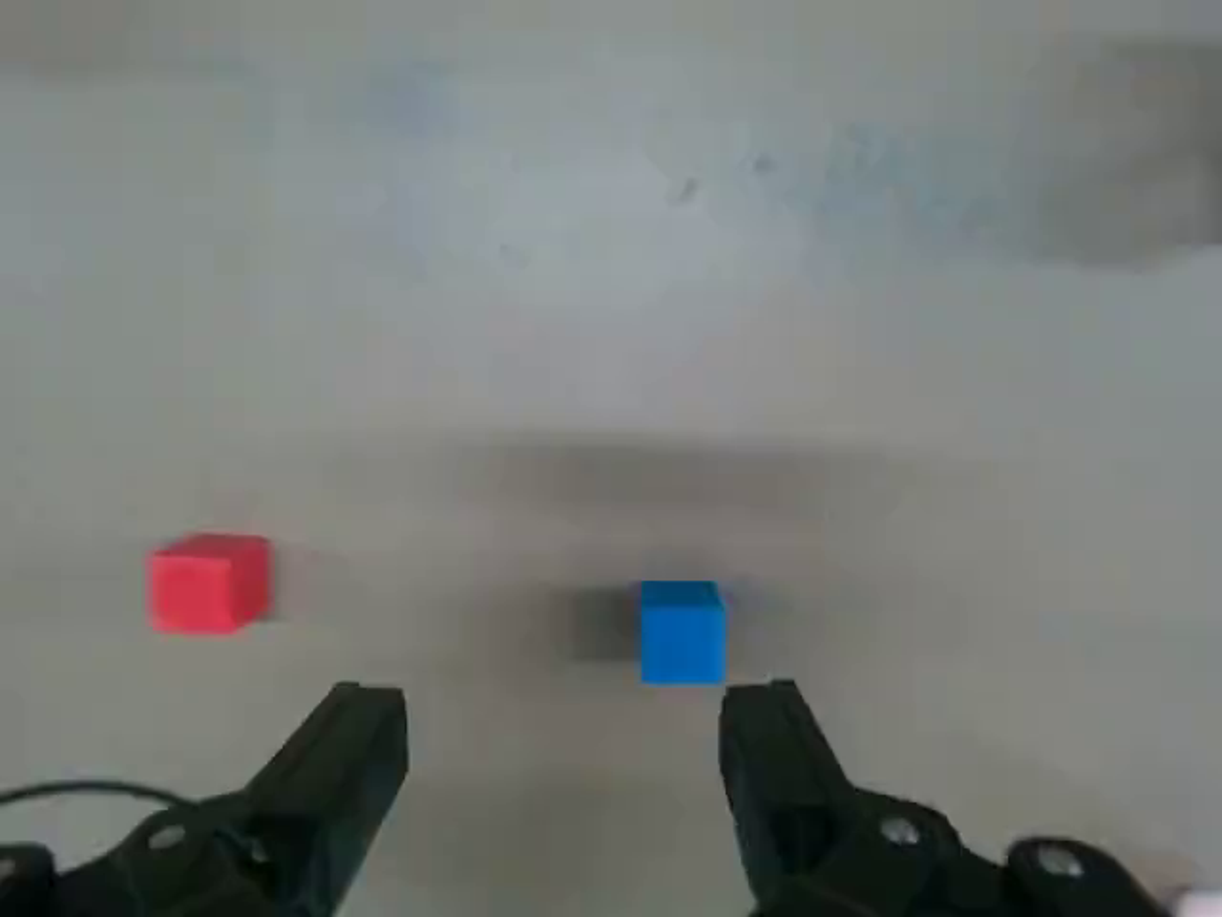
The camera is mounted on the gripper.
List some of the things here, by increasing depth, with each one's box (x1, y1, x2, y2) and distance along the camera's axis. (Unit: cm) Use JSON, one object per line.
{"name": "blue cube", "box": [640, 581, 726, 684], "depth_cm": 30.6}
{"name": "red cube", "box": [147, 533, 271, 634], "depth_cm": 30.9}

